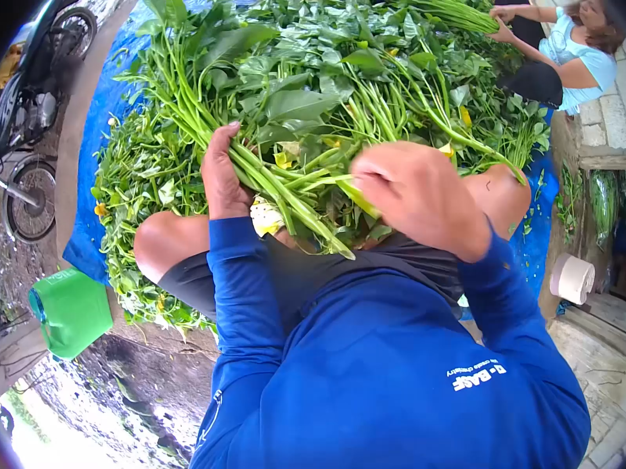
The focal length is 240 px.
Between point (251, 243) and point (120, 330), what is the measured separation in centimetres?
101.7

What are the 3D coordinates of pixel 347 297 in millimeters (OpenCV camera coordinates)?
(46, 86, 321)

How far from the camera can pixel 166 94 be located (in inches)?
11.69

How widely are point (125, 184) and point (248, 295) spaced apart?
1.762 feet

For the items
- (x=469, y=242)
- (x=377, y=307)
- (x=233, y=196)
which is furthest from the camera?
(x=233, y=196)

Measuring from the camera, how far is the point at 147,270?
321mm

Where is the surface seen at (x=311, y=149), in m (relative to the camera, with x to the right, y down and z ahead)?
(-0.005, -0.182, 0.493)

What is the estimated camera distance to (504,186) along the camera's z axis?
13.04 inches

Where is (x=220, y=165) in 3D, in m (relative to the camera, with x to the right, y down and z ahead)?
(-0.123, -0.093, 0.296)

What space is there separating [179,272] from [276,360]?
20.1 cm

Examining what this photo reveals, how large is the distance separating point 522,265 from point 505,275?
0.958 metres

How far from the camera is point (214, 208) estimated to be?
31.2cm

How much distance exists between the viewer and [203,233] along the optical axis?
32.5cm

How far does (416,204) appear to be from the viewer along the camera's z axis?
0.630 feet

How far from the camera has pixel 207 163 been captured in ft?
0.979

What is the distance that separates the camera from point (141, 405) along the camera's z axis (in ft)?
3.677

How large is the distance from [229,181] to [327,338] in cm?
24.0

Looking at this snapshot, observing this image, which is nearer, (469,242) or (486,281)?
(469,242)

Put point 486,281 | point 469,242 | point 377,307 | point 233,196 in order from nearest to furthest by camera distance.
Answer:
point 469,242 < point 486,281 < point 377,307 < point 233,196

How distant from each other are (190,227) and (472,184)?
1.620 ft

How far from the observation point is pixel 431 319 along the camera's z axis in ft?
0.852

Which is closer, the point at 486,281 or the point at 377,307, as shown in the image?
the point at 486,281
